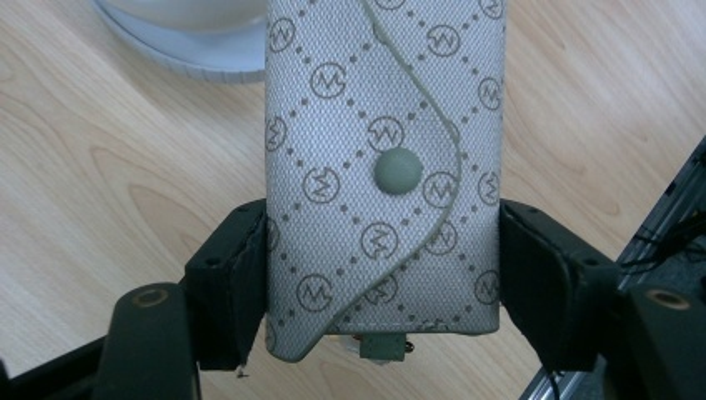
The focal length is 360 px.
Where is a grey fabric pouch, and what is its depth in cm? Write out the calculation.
Position in the image: (383, 167)
Edges: (268, 180), (498, 180)
Size in pixels = 498 − 268 = 230 px
Real size ≈ 5.3 cm
Distance from the camera = focal length × real size ÷ size in pixels = 360 × 5.3 ÷ 230 = 8.3 cm
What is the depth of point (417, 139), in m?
0.081
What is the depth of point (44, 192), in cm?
19.0
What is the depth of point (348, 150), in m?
0.081
